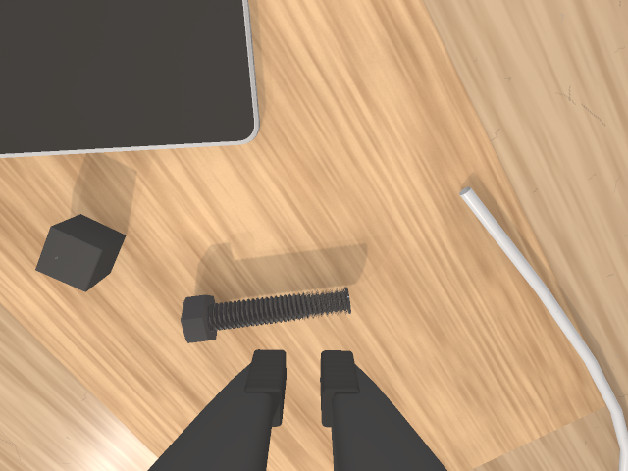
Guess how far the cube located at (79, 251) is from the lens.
18.1 centimetres
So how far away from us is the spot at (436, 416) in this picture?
24.8 centimetres
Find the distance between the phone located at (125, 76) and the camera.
17.4 centimetres
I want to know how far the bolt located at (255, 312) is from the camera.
20.3 centimetres
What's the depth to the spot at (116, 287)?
21.5 centimetres
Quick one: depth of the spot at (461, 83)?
18.5 centimetres
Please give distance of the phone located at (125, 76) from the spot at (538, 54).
20.2 centimetres
